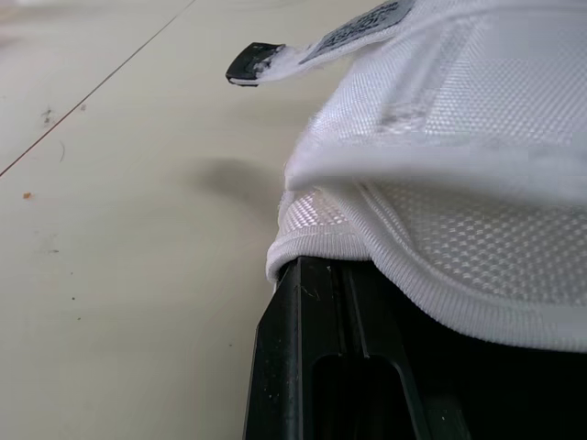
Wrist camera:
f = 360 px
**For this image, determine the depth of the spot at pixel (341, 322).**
around 6.1 cm

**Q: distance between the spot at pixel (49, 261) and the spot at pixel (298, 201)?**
around 11.7 cm

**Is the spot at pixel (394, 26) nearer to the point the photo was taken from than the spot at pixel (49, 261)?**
yes

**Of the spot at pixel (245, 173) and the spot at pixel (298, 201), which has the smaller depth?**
the spot at pixel (298, 201)

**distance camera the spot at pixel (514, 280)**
around 5.8 cm

